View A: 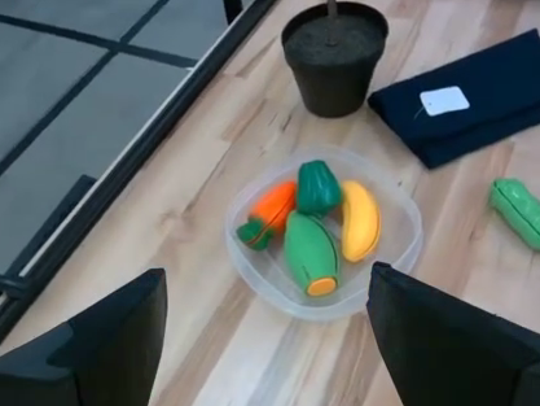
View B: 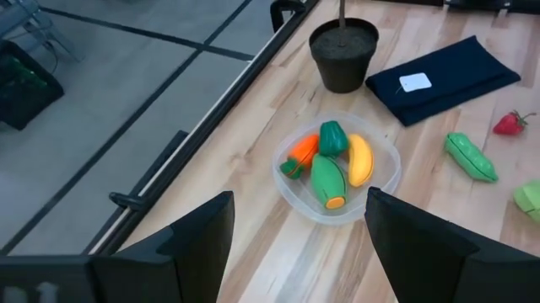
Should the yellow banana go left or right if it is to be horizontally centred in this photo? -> Left.
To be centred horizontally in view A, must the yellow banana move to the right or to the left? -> Left.
